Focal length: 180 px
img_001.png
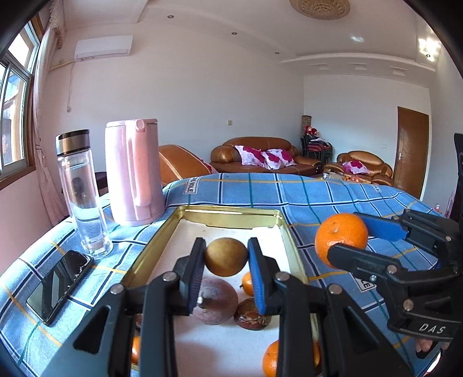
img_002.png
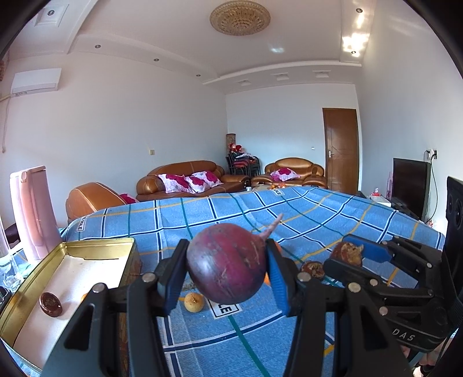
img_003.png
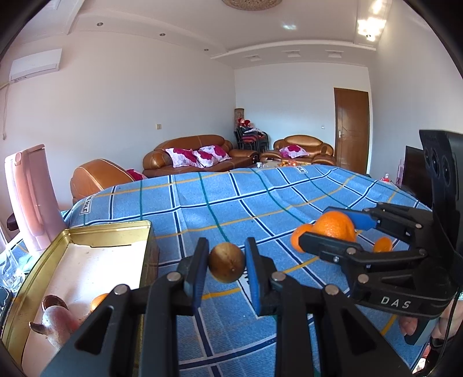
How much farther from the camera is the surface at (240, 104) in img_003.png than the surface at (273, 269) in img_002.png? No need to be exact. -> 4.21 meters
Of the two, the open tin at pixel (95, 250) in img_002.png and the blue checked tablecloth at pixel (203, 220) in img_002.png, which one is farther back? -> the blue checked tablecloth
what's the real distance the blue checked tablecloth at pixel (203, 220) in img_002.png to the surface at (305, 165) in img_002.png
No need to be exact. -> roughly 3.68 meters
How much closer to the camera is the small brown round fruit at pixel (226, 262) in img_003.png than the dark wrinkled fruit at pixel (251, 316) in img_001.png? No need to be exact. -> 0.04 meters
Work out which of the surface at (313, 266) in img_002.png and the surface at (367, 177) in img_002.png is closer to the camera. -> the surface at (313, 266) in img_002.png
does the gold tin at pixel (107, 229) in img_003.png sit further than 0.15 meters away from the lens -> yep
